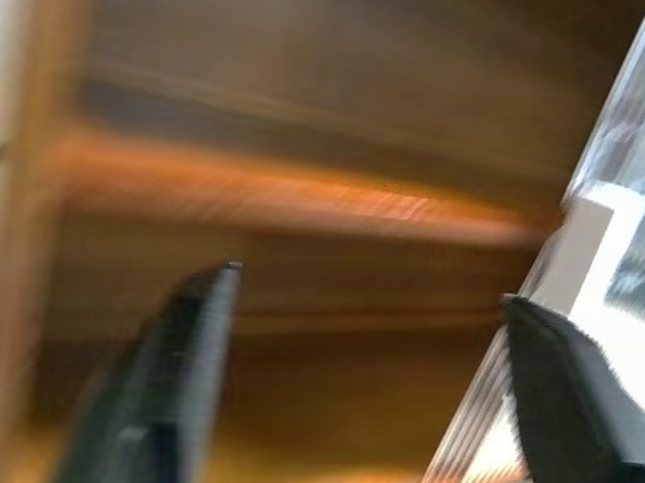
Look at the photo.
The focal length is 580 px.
the spot at (x=638, y=434) camera depth (cm)	8
depth of the spot at (x=190, y=345) (cm)	9
the spot at (x=550, y=359) distance from lens (cm)	9
depth to the spot at (x=164, y=334) (cm)	9
farther of the spot at (x=524, y=450) and the spot at (x=97, y=396)	spot at (x=524, y=450)
estimated depth of the spot at (x=12, y=16) (cm)	11
direct distance the spot at (x=550, y=359)–the spot at (x=97, y=396) (cm)	7
d(the spot at (x=638, y=434), the spot at (x=164, y=334)) (cm)	7
